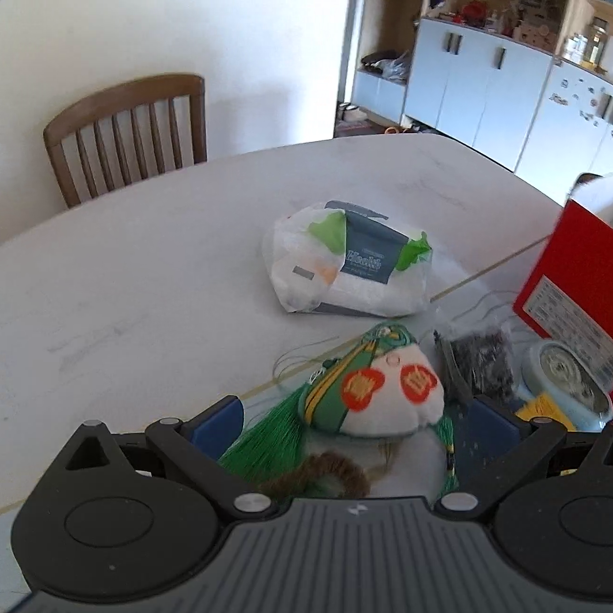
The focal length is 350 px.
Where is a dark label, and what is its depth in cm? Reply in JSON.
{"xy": [351, 264], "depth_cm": 23.2}
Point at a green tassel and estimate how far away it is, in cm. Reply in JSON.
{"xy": [275, 432], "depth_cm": 17.4}
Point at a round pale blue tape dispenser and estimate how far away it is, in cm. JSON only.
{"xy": [568, 382], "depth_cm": 20.9}
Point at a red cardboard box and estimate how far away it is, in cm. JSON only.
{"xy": [610, 264], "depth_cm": 18.2}
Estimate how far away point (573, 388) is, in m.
0.206
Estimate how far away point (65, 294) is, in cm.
21.8
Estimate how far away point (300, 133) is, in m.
1.137
